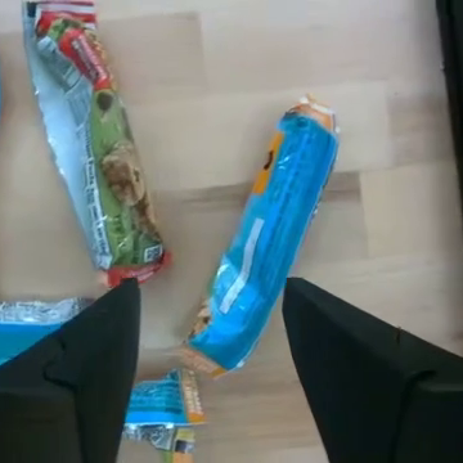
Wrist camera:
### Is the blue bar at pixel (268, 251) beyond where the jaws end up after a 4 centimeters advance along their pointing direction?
Yes.

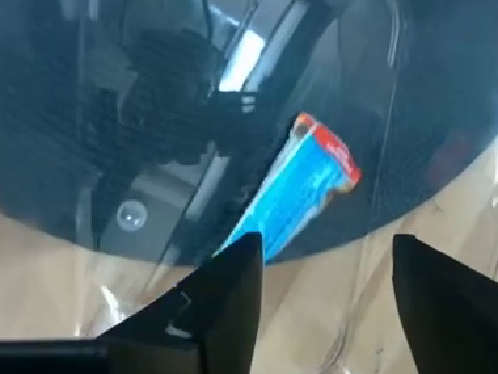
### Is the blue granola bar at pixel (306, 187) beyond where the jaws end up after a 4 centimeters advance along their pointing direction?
Yes.

